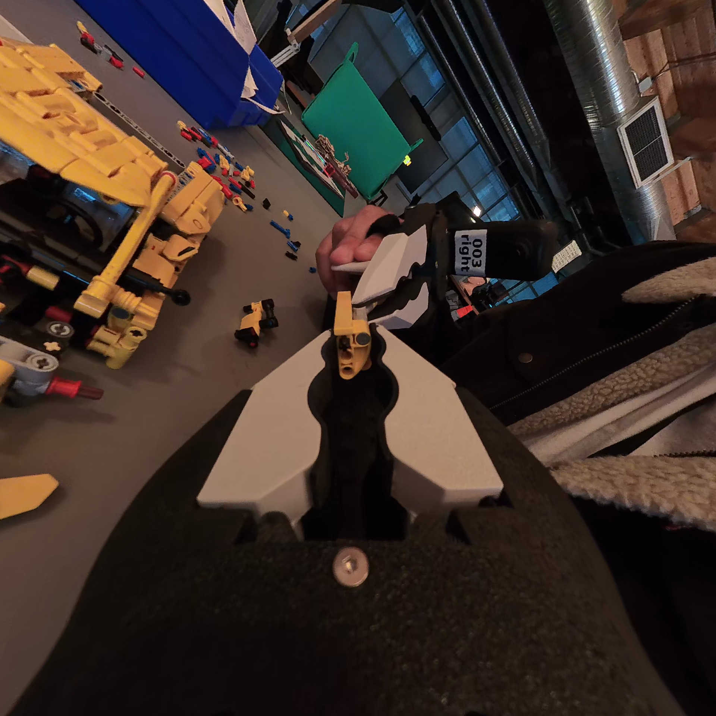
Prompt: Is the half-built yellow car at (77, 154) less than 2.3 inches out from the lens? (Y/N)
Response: N

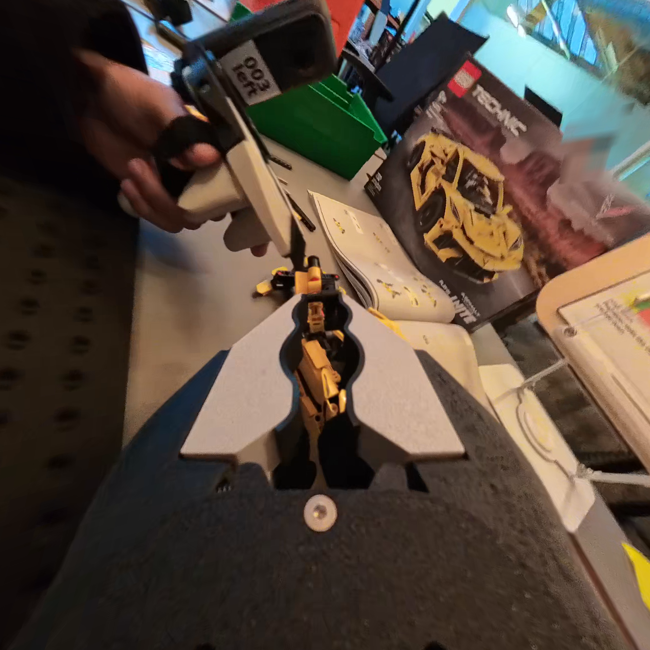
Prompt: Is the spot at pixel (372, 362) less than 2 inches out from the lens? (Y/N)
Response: N

